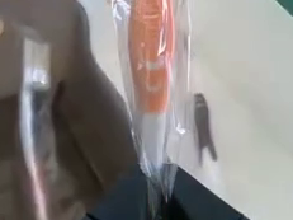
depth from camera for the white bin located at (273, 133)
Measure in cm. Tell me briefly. I'd say 32.7 cm.
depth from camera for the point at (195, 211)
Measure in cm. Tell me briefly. I'd say 7.7 cm.
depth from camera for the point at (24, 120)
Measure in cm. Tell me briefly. I'd say 22.3 cm.
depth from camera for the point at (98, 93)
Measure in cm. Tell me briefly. I'd say 23.6 cm.
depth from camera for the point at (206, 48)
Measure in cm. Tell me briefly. I'd say 34.6 cm.
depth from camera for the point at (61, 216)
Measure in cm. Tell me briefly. I'd say 23.1 cm.
